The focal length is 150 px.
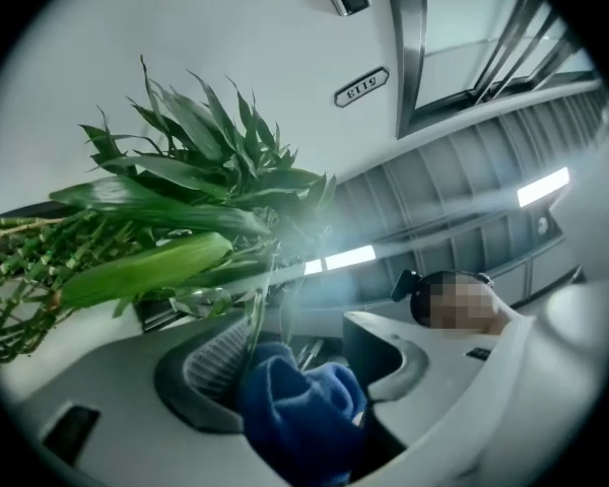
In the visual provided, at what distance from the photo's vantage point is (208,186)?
6.53 inches

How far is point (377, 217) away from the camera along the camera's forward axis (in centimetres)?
197.6

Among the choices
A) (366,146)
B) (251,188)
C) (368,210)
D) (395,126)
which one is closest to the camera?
(251,188)

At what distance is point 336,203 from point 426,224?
1.251 meters

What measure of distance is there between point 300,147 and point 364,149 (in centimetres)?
68.6

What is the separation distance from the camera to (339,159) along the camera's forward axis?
3.943 feet

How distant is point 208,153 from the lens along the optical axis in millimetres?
165

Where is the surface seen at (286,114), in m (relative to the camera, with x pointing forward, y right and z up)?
(0.501, -0.067, 0.521)

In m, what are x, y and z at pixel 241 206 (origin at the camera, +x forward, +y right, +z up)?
(0.324, -0.143, 0.084)

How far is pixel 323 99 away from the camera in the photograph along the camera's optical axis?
0.482 metres

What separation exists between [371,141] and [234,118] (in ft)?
3.464

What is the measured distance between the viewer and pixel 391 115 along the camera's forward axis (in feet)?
2.321

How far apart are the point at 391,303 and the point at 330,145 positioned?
6.537 feet

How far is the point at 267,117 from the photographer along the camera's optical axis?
0.478 m

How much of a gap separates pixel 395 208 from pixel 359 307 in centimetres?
145.4

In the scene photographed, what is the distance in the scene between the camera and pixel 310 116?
56.0cm

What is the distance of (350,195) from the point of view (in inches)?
81.54

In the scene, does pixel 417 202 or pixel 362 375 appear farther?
pixel 417 202

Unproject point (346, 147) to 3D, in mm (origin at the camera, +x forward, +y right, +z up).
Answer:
(1001, 315, 705)

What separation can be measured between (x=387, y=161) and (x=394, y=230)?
916 mm

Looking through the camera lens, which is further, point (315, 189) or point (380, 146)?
point (380, 146)

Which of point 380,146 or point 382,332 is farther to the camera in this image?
point 380,146

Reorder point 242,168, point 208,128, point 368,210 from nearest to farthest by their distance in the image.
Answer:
1. point 208,128
2. point 242,168
3. point 368,210
